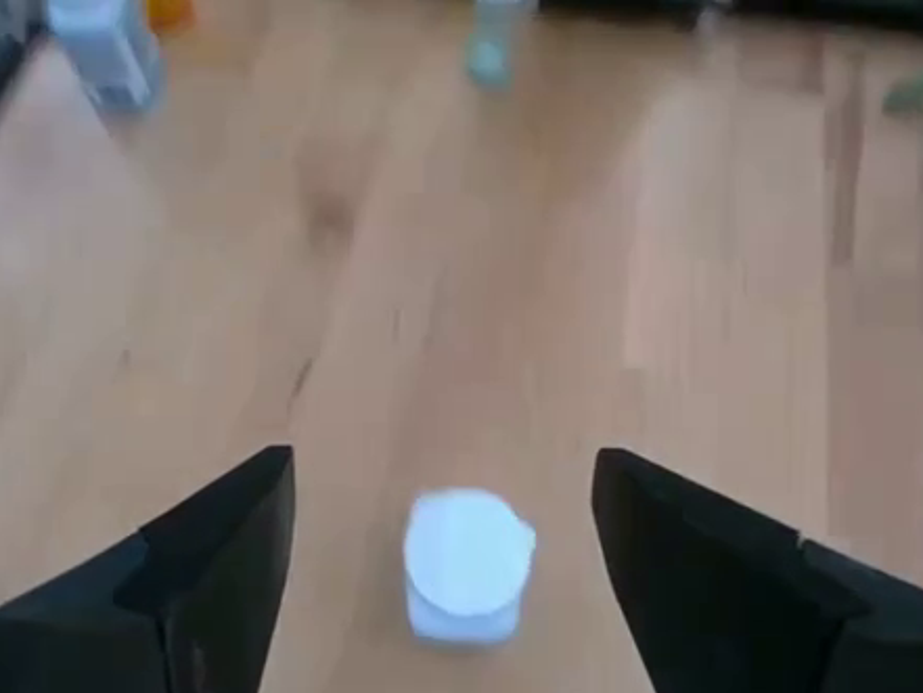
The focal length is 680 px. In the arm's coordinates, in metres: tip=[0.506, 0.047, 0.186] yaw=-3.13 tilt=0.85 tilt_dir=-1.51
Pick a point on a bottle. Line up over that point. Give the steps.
Bottle: pixel (465, 564)
Spot straight below the gripper: (429, 598)
Error right in the picture ~ 0.011 m
Error up in the picture ~ 0.010 m
Picture right, in the arm's axes = (cos(yaw), sin(yaw)) = (cos(-3.13), sin(-3.13)) = (-1.000, -0.012)
Picture up, in the arm's axes = (-sin(yaw), cos(yaw)) = (0.012, -1.000)
Move = error right * picture right + error up * picture up = 0.011 * (-1.000, -0.012) + 0.010 * (0.012, -1.000) = (-0.011, -0.010) m
Goal = tip + move = (0.506, 0.047) + (-0.011, -0.010) = (0.495, 0.037) m
Length of the move = sqrt((-0.011)**2 + (-0.010)**2) = 0.015 m
Lined up already (within 0.02 m)? 0.015 < 0.02, so yes
